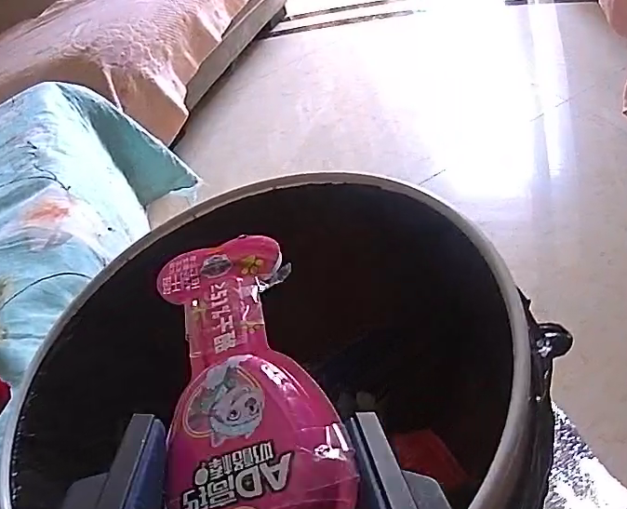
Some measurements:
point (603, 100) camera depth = 42.0in
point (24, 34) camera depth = 68.1in
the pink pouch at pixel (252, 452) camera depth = 4.2in
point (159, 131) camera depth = 52.7in
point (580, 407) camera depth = 25.4in
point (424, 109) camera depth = 49.5in
